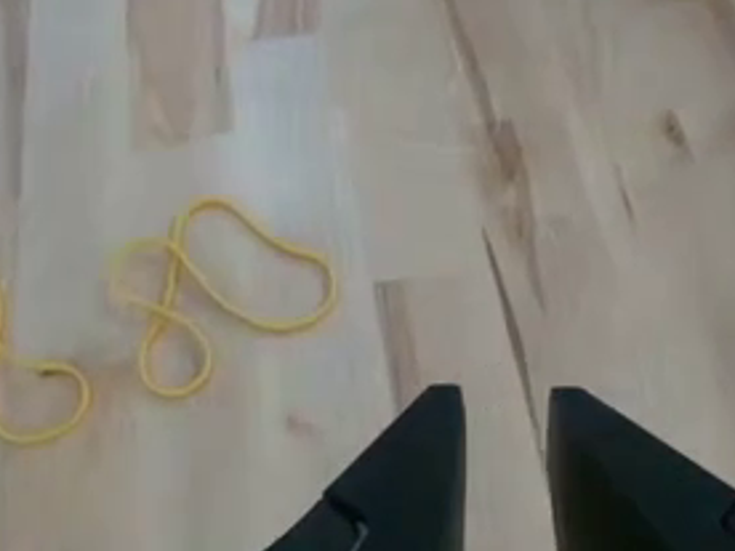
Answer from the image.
Input: Which has more distance from the camera: the spot at 493,413 or the spot at 400,105?
Output: spot at 400,105
Input: Which has more distance from the camera: the spot at 193,296 or the spot at 363,38?
Output: spot at 363,38
Input: Where along the depth axis is the spot at 193,315, counting from the camera? (in metres)
Output: 0.318
Input: The spot at 193,315 and the spot at 400,105: distance? (in metres)
Output: 0.120
Input: what is distance of the spot at 480,184 to the camera
(in metres)
Output: 0.333
Input: Quick one: depth of the spot at 17,355? (in metres)
Output: 0.318
